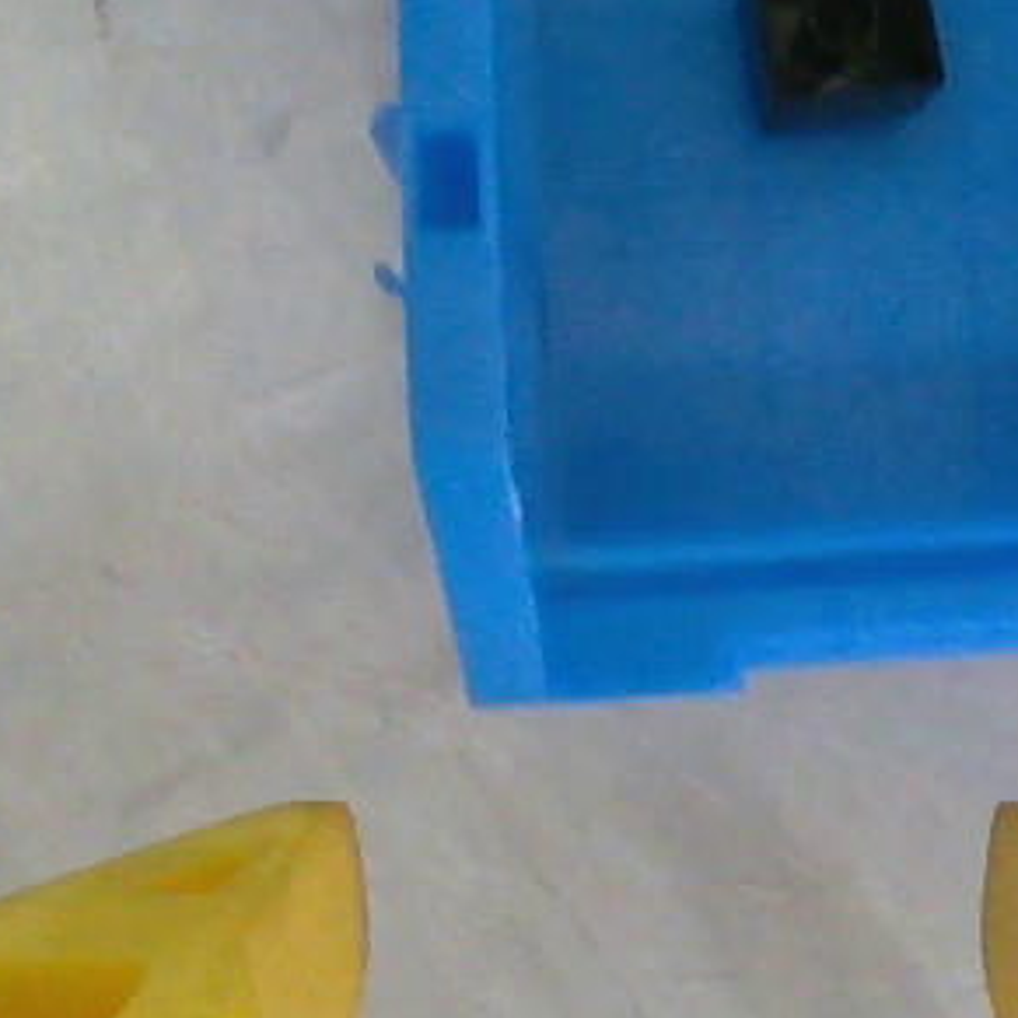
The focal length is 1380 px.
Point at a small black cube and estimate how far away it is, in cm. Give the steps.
Location: (841, 22)
Opposite edges: (750, 38), (931, 13)
Span in pixels = √((931 − 750)² + (38 − 13)²) = 183 px
True span ≈ 3.3 cm
Distance from the camera = focal length × true span ÷ span in pixels = 1380 × 3.3 ÷ 183 = 24.9 cm
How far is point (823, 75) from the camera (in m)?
0.250
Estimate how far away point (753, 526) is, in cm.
25.6
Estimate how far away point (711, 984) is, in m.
0.254
